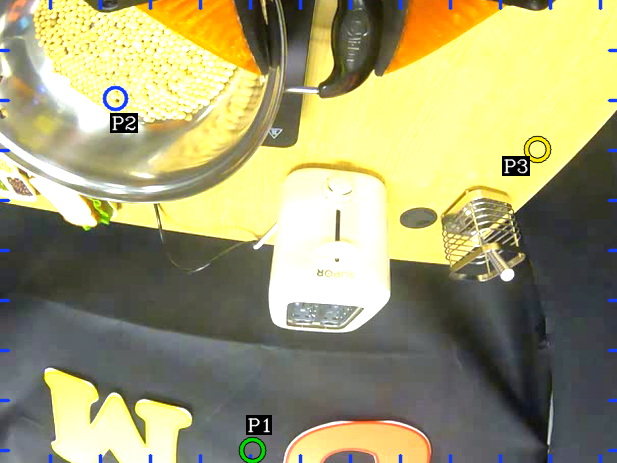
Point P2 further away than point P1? No.
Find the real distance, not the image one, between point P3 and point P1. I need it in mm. roughly 684 mm
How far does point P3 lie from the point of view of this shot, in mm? 280 mm or so.
